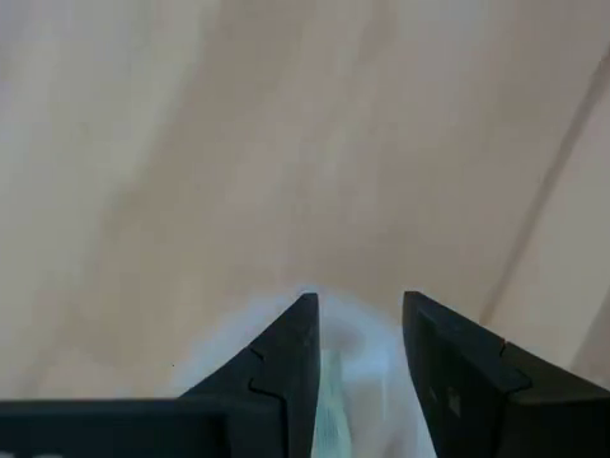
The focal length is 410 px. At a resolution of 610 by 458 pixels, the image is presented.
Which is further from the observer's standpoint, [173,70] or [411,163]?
[173,70]

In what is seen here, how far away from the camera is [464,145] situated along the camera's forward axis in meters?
0.20

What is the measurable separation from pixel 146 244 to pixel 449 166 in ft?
0.53

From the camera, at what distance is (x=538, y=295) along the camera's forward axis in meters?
0.19

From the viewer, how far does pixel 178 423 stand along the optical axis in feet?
0.12

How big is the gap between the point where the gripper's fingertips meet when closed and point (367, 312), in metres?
0.10

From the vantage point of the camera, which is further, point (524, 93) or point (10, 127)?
point (10, 127)

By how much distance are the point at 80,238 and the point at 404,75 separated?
0.19 meters

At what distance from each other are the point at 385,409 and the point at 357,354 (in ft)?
0.10

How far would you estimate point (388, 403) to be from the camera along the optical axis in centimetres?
19.7

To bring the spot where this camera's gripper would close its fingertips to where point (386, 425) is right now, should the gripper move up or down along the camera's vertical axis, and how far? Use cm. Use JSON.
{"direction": "down", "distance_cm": 7.5}

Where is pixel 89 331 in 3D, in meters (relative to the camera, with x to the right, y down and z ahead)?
(-0.115, 0.055, 0.223)

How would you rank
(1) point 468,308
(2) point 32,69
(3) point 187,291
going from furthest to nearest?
1. (2) point 32,69
2. (3) point 187,291
3. (1) point 468,308

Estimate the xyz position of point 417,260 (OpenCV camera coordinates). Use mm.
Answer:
(55, 15, 199)

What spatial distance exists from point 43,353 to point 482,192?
0.804ft

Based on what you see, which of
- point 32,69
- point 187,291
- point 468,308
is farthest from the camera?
point 32,69

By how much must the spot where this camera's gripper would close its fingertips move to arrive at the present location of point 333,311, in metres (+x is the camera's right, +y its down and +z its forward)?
(0.000, 0.020, 0.095)

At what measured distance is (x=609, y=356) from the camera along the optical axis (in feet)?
0.60

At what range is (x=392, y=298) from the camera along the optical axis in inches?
7.86

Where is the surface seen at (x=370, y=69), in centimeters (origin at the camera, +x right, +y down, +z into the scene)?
(3.3, -8.1, 20.7)

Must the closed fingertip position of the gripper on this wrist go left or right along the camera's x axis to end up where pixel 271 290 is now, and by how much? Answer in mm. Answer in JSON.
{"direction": "left", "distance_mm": 31}

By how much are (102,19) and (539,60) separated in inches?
9.11

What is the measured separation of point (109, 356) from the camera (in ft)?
0.72

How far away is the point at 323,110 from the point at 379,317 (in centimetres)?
10.8

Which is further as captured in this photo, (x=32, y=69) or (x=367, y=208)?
(x=32, y=69)

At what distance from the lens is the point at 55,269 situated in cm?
22.8

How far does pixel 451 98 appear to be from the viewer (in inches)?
7.88
